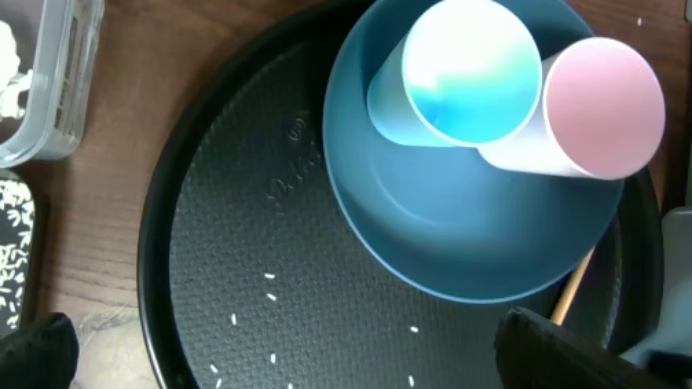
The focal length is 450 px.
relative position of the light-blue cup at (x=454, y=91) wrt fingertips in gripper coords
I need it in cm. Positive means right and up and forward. [10, 0, 19]
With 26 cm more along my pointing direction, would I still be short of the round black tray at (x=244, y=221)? no
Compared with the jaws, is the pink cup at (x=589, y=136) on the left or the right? right
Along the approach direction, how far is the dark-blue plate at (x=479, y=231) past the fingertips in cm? 18
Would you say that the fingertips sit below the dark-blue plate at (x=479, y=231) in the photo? yes
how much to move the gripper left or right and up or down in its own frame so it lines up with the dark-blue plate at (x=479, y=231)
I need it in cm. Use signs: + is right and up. [13, -9]
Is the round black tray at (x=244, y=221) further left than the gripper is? yes
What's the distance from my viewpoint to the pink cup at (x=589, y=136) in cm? 23
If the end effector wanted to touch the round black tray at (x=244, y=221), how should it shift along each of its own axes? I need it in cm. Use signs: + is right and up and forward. [-3, -8, 17]
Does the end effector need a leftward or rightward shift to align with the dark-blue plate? right
